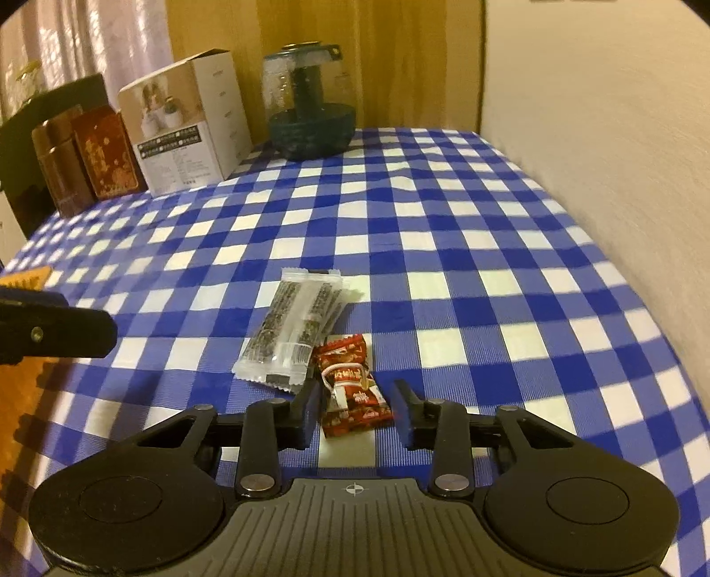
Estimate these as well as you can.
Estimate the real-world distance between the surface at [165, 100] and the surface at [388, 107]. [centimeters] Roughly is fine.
The actual distance between the surface at [165, 100] and the surface at [388, 107] is close to 35 centimeters.
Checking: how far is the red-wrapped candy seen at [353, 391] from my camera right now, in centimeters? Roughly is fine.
The distance from the camera to the red-wrapped candy seen at [353, 391] is 16 centimeters.
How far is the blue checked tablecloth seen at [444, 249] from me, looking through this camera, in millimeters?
From the lens, the blue checked tablecloth seen at [444, 249] is about 259 millimeters away.
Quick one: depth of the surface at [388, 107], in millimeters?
From the viewpoint of this photo, the surface at [388, 107] is 475 millimeters away.
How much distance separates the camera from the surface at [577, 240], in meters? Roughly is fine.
The distance from the camera to the surface at [577, 240] is 0.25 meters.
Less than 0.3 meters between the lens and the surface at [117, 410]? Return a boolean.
True
